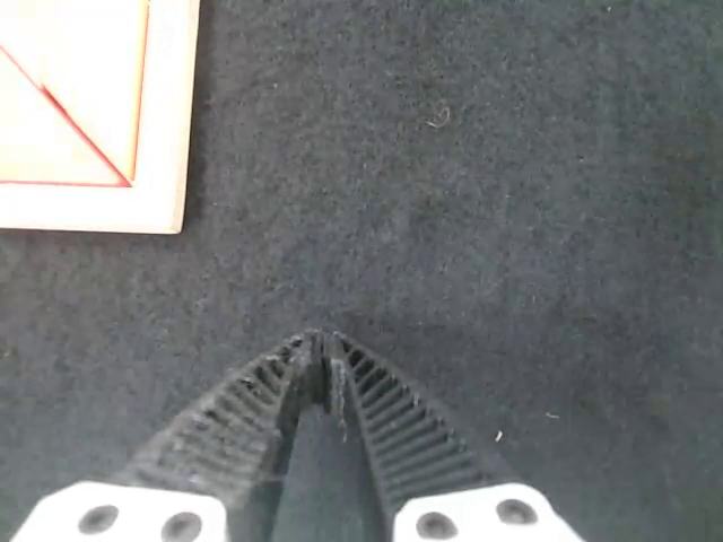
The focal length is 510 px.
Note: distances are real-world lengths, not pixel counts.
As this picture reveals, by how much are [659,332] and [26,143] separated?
0.174 m

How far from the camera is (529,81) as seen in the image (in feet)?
0.456

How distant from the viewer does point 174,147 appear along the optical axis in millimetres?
137

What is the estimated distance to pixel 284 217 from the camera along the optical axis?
13.9cm

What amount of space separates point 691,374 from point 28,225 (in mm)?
180

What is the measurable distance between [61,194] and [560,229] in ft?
0.437

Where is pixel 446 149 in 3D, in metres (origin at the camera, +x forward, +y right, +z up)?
(0.140, 0.025, 0.031)

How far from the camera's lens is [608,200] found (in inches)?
5.50

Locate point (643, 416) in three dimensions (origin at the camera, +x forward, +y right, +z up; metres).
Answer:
(0.136, 0.076, -0.041)

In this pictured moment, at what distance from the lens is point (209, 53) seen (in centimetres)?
13.9

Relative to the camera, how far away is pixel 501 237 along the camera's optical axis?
13.9 centimetres

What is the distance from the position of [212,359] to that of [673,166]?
0.443 ft

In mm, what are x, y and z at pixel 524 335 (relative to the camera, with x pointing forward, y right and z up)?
(138, 45, -20)

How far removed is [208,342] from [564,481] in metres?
0.101

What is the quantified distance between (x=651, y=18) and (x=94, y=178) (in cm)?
15.7

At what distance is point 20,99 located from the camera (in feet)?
0.442

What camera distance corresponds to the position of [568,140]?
138mm

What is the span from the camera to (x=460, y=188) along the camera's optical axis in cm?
14.0
